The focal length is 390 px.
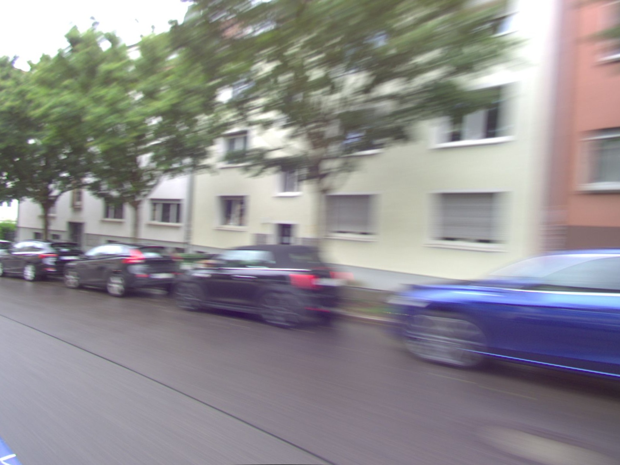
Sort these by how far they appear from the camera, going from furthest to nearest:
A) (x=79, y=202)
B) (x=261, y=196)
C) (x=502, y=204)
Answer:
(x=79, y=202) → (x=261, y=196) → (x=502, y=204)

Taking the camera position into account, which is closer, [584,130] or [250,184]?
[584,130]

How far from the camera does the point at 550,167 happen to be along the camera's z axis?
996 centimetres

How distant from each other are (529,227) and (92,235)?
885 inches

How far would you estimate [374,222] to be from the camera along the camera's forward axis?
42.6 feet

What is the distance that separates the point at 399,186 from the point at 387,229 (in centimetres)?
136

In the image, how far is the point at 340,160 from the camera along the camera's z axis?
967cm

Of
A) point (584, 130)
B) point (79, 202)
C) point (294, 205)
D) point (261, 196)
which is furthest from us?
point (79, 202)

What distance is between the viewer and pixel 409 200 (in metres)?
12.0

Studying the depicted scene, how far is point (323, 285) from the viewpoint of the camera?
6.84m

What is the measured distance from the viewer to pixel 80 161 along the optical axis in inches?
624

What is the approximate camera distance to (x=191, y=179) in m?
19.0

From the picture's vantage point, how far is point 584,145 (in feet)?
31.3

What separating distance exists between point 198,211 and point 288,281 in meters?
13.2

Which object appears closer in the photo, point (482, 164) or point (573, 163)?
point (573, 163)

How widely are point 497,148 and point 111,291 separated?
35.4ft

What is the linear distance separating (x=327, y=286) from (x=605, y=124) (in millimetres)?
7607

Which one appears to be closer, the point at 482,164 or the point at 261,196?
the point at 482,164

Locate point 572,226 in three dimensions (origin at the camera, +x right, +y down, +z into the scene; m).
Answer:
(6.20, -0.13, 9.63)

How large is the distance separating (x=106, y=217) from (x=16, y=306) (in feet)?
51.2

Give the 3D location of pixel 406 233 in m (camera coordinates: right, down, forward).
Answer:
(2.93, 0.03, 12.05)

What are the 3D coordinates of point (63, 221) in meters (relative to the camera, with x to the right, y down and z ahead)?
(-15.88, -0.72, 23.89)

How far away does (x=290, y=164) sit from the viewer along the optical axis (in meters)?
11.5
